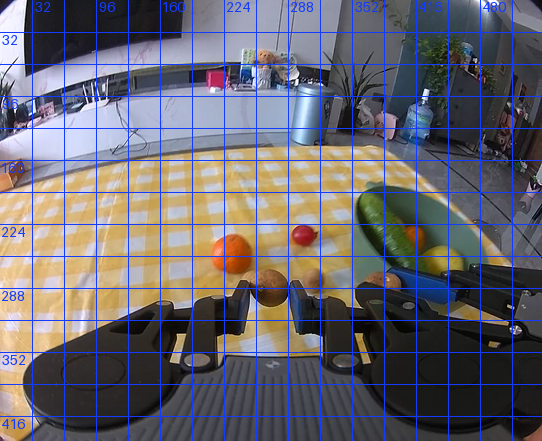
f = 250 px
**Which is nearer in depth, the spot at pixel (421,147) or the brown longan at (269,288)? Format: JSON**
{"result": "brown longan at (269,288)"}

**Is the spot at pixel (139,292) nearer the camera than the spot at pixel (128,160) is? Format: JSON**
{"result": true}

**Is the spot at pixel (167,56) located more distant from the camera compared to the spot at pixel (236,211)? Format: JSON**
{"result": true}

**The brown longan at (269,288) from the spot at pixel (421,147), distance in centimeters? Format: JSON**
{"result_cm": 259.8}

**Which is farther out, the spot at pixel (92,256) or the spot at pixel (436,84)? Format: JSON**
{"result": "spot at pixel (436,84)"}

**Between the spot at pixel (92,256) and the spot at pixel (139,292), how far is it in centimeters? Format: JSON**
{"result_cm": 10.0}

